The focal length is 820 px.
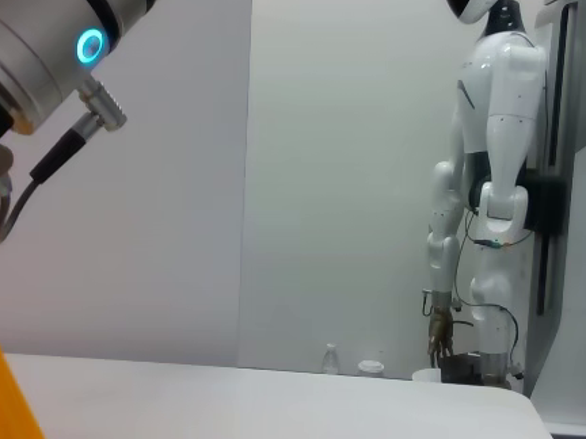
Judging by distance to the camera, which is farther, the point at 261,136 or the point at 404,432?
the point at 261,136

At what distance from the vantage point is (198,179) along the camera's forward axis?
2.595ft

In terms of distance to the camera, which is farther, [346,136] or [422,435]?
[346,136]

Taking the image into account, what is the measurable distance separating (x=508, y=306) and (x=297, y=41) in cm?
130.0

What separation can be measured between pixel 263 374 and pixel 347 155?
210.1 centimetres

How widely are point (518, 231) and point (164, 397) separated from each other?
4.116 feet

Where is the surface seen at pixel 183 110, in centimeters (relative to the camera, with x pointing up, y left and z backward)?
(10.4, 10.4, -78.2)

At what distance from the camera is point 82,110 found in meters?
0.79

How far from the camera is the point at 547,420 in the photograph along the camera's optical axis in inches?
78.44

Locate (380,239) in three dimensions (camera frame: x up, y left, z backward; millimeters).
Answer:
(-68, -302, -2855)

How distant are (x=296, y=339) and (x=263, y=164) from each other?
0.63 meters

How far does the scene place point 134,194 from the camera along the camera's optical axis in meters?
0.79

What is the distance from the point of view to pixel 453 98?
276.0 cm

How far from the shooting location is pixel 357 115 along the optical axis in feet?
9.10

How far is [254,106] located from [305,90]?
18.2cm

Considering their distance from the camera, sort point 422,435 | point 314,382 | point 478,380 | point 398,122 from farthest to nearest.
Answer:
1. point 398,122
2. point 478,380
3. point 314,382
4. point 422,435

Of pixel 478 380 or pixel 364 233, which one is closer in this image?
pixel 478 380

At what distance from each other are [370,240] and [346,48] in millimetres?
663

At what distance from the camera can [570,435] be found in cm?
193.3

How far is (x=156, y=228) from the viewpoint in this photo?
0.80 m

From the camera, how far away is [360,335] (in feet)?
9.59

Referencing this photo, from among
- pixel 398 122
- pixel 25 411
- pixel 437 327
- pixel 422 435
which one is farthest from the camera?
pixel 398 122

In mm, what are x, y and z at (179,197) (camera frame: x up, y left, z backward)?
(22, 109, -793)
